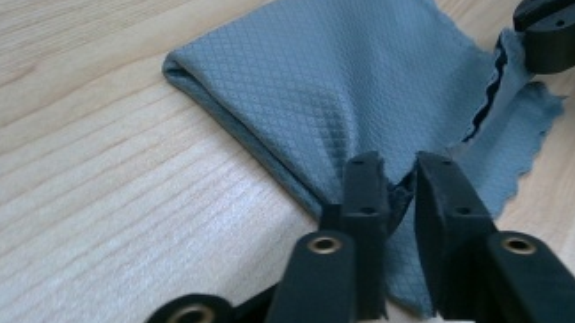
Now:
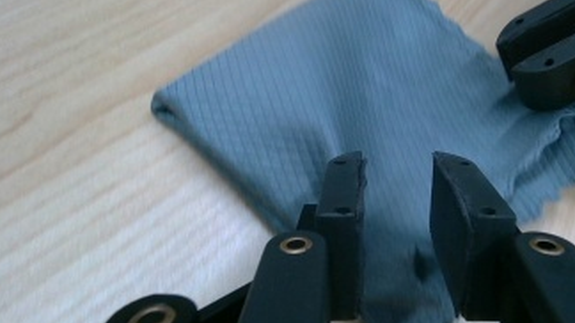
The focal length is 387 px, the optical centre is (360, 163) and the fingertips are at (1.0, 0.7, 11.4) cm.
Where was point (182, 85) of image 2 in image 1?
[199, 46]
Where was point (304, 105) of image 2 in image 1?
[320, 71]
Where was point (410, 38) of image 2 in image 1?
[410, 25]
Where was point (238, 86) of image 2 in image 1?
[256, 50]
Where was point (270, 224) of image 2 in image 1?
[284, 182]
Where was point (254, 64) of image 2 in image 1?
[271, 31]
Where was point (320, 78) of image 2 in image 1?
[334, 49]
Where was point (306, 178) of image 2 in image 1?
[320, 139]
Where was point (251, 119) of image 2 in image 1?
[269, 81]
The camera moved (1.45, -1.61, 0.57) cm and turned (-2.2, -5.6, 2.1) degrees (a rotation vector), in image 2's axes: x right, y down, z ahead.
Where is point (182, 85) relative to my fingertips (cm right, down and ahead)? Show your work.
In image 1: (199, 46)
Lens distortion: small
With the camera's turn undone = (199, 46) rotated by (2.2, 5.6, -2.1) degrees = (236, 39)
Shift in x = 236 - 182 = 54 px
Pixels from centre = 236 - 360 = -124 px
Depth = (focal length × move right - pixels from centre × move ahead) / shift = (387 × 1.45 - (-124) × 0.57) / 54 = (561.15 - (-70.68)) / 54 = 631.83 / 54 = 11.7 cm
Right of the camera = (x - centre x) × depth / focal length = (182 - 360) × 11.7 / 387 = -5.4 cm
Down from the camera = (y - centre y) × depth / focal length = (85 - 163) × 11.7 / 387 = -2.4 cm
From the fingertips = (right, down, depth) - fingertips = (-5.4, -2.4, 11.7) - (1.0, 0.7, 11.4) = (-6.4, -3.1, 0.3) cm
Would the fingertips close on that exact spot? no
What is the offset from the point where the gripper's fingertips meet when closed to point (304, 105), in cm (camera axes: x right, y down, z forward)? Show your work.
In image 1: (320, 71)
Lens distortion: small
With the camera's turn undone = (320, 71) rotated by (2.2, 5.6, -2.1) degrees = (354, 57)
Shift in x = 354 - 304 = 50 px
Pixels from centre = 354 - 360 = -6 px
Depth = (focal length × move right - pixels from centre × move ahead) / shift = (387 × 1.45 - (-6) × 0.57) / 50 = (561.15 - (-3.42)) / 50 = 564.57 / 50 = 11.3 cm
Right of the camera = (x - centre x) × depth / focal length = (304 - 360) × 11.3 / 387 = -1.6 cm
Down from the camera = (y - centre y) × depth / focal length = (105 - 163) × 11.3 / 387 = -1.7 cm
From the fingertips = (right, down, depth) - fingertips = (-1.6, -1.7, 11.3) - (1.0, 0.7, 11.4) = (-2.6, -2.4, -0.1) cm
Would the fingertips close on that exact spot? no
